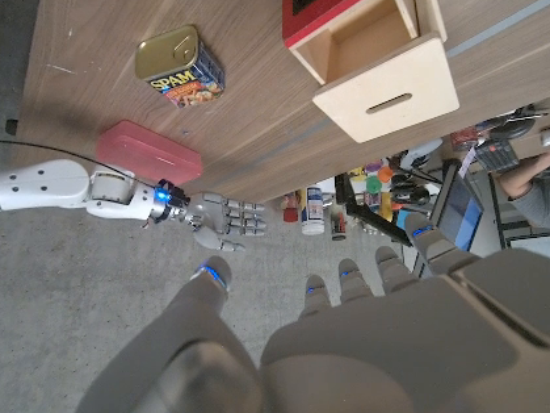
The distance between the lens and the point at [278, 88] is 53.7 cm.
The estimated depth of the point at [542, 26] from the camera is 41.4 cm.
When the point at [37, 404] and the point at [473, 49] are compared by camera distance, the farther is the point at [37, 404].
The camera is separated from the point at [57, 178] by 49.6 cm.
